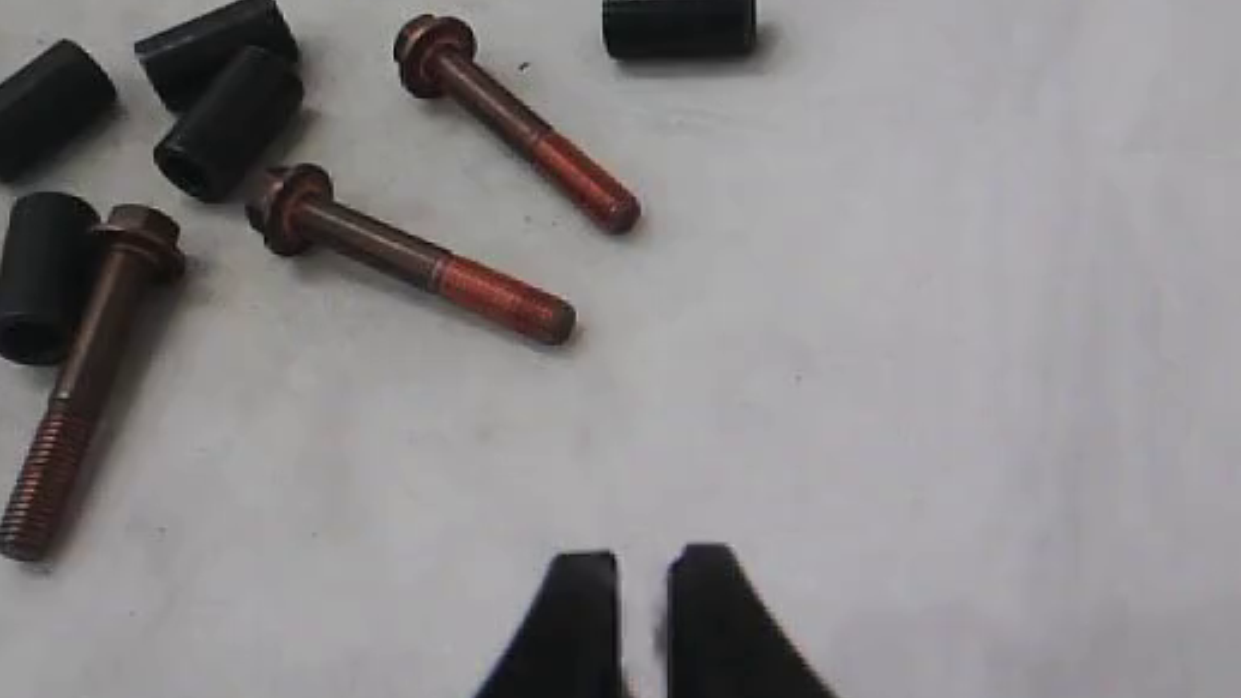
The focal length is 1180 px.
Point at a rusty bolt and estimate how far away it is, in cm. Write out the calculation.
Location: (296, 212)
Edge pixels: (263, 191), (539, 342)
Size in the image = √((539 − 263)² + (342 − 191)²) = 315 px
True size ≈ 6.5 cm
Distance from the camera = focal length × true size / size in the image = 1180 × 6.5 / 315 = 24.3 cm
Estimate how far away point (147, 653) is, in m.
0.200
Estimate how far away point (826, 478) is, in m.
0.204
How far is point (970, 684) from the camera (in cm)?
18.1
